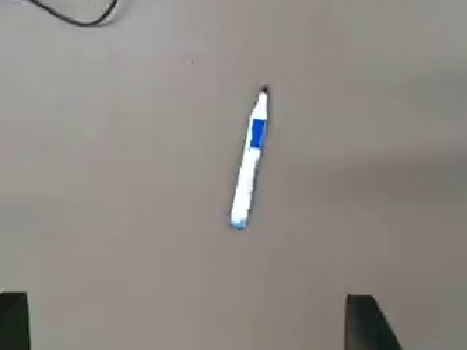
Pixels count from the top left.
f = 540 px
left or right of the gripper, the marker?
Answer: right
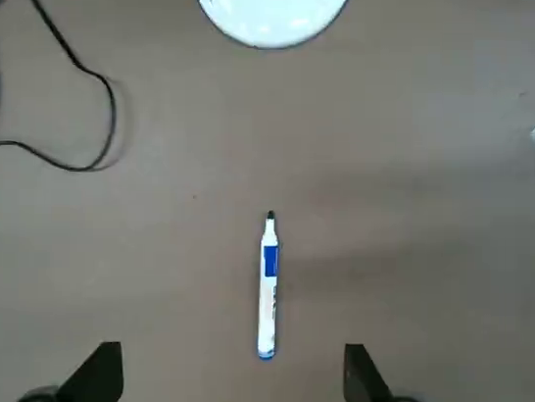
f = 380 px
left or right of the gripper, the marker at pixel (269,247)?
Answer: right
